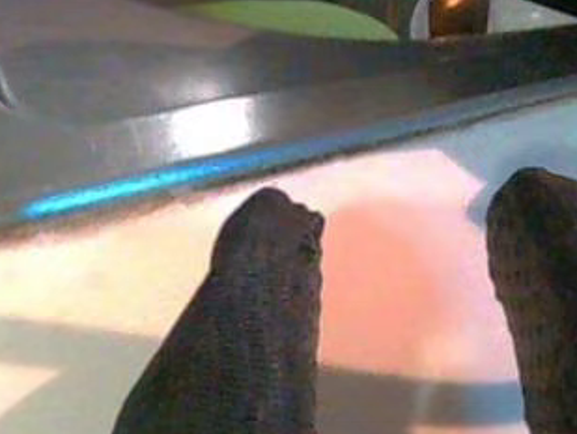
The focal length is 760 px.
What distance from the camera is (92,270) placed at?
126 mm

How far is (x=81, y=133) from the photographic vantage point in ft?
0.470

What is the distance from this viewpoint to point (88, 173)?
0.135 meters

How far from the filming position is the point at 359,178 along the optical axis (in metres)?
0.150

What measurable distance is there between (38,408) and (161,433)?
0.054 meters

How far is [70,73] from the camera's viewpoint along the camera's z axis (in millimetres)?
157

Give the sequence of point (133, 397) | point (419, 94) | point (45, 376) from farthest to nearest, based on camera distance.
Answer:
point (419, 94) → point (45, 376) → point (133, 397)

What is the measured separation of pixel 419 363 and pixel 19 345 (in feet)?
0.203

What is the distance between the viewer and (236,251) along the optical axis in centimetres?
8.5

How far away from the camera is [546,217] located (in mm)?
84

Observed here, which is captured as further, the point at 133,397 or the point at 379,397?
the point at 379,397

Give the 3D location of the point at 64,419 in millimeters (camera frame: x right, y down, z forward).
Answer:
(-31, 28, 111)

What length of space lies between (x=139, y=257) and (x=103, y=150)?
0.024 meters

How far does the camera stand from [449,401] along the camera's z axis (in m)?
0.120

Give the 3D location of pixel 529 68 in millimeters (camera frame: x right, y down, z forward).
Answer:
(60, -37, 182)

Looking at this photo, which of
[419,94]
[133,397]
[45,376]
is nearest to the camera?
[133,397]

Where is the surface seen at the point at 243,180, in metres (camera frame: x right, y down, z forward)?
(-0.008, -0.007, 0.143)

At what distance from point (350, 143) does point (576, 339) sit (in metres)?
0.090

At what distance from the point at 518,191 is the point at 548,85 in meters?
0.098

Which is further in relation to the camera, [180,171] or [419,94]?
[419,94]

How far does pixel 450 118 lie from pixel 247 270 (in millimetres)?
100

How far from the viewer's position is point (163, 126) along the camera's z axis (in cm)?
14.6

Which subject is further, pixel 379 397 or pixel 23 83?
pixel 23 83
